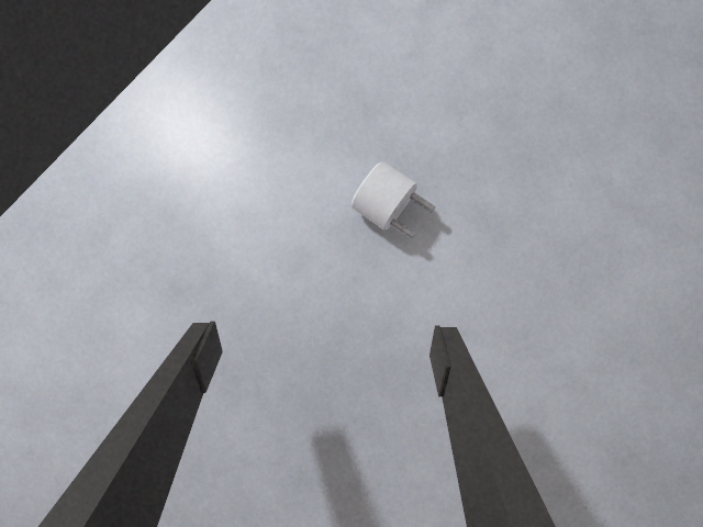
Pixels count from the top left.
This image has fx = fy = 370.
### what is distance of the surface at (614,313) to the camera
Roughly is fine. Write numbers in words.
twenty centimetres

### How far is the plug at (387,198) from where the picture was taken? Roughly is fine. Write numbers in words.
nineteen centimetres

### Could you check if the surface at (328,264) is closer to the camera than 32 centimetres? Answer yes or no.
yes

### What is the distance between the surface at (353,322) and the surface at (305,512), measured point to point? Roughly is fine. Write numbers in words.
ten centimetres

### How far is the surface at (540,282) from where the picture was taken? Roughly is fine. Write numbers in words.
twenty-one centimetres

